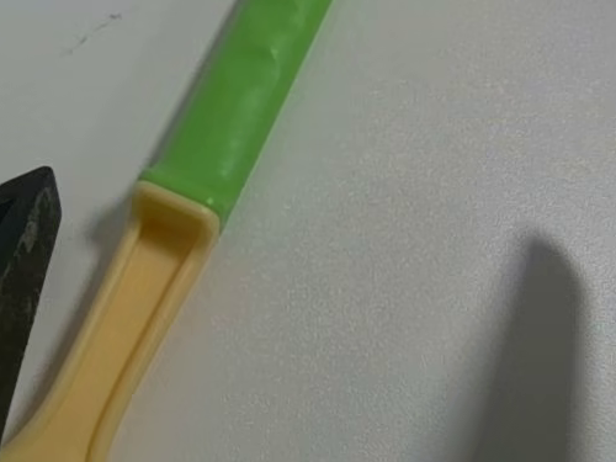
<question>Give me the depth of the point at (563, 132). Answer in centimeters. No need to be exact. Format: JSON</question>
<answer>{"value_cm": 15}</answer>
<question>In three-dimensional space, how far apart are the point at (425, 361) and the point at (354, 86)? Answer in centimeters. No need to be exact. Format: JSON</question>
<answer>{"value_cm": 5}</answer>
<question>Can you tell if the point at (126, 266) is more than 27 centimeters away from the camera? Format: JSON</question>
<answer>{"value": false}</answer>
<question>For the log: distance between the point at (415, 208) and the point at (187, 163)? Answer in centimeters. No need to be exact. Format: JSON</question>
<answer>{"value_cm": 4}</answer>
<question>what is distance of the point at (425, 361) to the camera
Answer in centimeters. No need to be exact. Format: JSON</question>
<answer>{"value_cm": 13}</answer>
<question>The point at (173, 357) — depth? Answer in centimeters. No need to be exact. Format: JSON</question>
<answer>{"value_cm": 13}</answer>
